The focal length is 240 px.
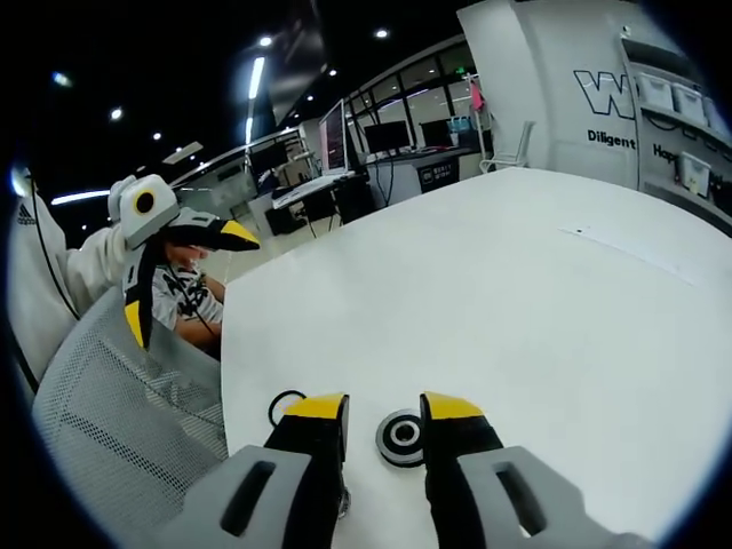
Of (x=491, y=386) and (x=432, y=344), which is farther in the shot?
(x=432, y=344)

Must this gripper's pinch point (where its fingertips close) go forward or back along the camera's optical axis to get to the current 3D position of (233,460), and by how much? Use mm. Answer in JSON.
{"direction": "back", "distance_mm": 78}

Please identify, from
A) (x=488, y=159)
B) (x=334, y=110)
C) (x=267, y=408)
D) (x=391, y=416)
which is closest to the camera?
(x=391, y=416)

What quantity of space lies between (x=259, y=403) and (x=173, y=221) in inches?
8.97

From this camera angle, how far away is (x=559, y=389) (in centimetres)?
13.8

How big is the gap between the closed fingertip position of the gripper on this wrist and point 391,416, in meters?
0.044

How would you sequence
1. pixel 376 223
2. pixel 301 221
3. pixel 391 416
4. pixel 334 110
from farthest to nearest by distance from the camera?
1. pixel 301 221
2. pixel 334 110
3. pixel 376 223
4. pixel 391 416

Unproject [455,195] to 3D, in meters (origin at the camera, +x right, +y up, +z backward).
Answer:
(0.225, 0.244, -0.633)

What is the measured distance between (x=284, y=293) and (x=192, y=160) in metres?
5.928

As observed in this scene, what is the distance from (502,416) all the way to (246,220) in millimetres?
5306

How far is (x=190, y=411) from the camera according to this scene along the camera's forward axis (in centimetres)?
22.0

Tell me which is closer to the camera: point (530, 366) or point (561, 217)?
point (530, 366)

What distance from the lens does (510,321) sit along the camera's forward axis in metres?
0.216

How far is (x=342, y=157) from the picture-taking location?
0.682 meters

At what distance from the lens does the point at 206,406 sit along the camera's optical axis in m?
0.236

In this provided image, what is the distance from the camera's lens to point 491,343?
20.2 centimetres

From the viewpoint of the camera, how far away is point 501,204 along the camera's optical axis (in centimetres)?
50.0

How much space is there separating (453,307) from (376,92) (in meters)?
5.116

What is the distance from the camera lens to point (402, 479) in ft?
0.400

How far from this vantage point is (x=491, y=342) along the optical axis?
20.4 cm

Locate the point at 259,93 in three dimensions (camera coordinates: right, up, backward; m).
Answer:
(-1.925, 3.073, -2.712)

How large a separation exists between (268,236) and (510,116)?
3.876 m

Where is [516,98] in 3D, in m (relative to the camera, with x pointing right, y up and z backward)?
(1.303, 1.697, -1.487)

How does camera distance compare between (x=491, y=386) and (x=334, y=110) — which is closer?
(x=491, y=386)

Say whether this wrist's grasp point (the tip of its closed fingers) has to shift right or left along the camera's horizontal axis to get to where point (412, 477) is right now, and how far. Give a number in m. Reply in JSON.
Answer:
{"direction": "right", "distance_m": 0.020}

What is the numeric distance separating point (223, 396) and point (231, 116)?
4.988m

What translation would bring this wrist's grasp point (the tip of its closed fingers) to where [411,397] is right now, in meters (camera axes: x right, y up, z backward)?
(0.024, -0.033, -0.054)
